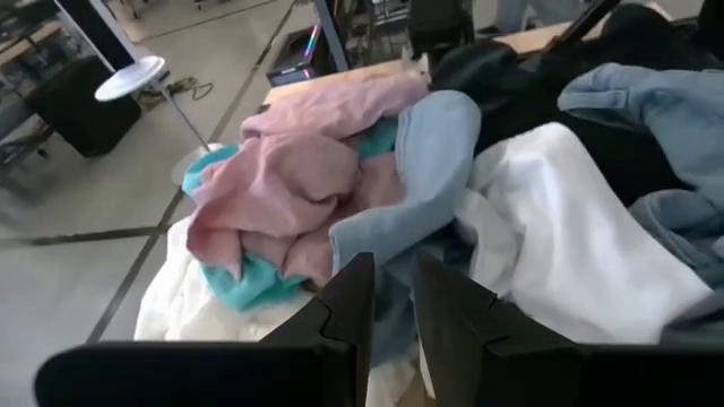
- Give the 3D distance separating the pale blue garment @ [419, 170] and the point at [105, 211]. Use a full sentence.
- In the real scene, the pale blue garment @ [419, 170] and the point at [105, 211] are separated by 276.9 centimetres, point to point.
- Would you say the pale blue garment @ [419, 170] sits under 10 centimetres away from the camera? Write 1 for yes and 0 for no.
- 0
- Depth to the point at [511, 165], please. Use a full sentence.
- Looking through the camera, the point at [511, 165] is about 23.1 centimetres away.
